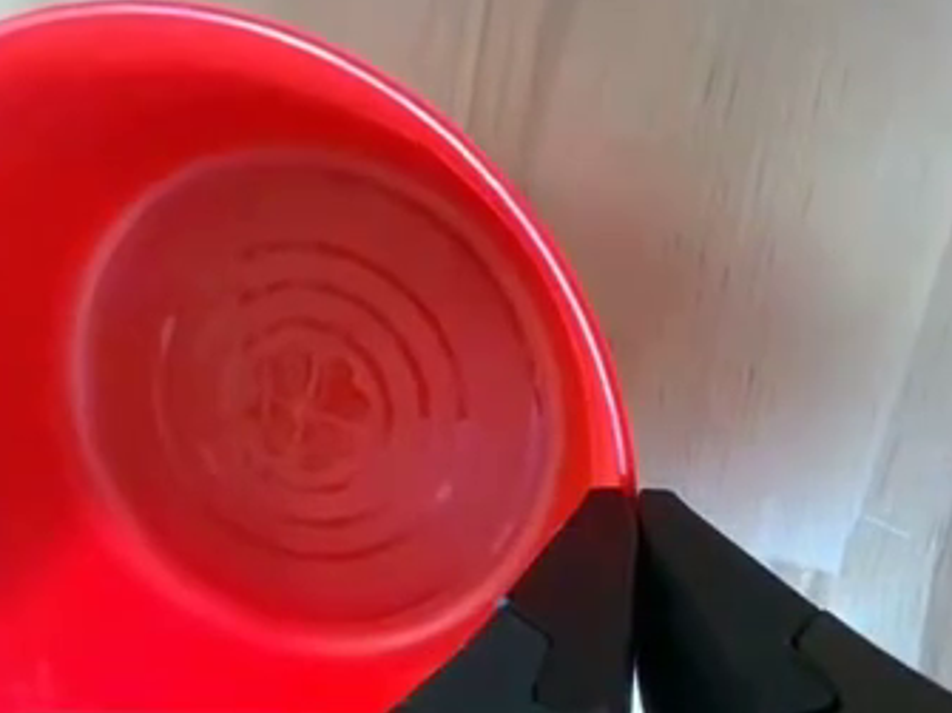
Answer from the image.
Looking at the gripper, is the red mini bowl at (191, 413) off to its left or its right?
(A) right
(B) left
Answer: (B)
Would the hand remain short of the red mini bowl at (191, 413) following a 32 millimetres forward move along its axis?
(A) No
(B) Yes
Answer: (B)
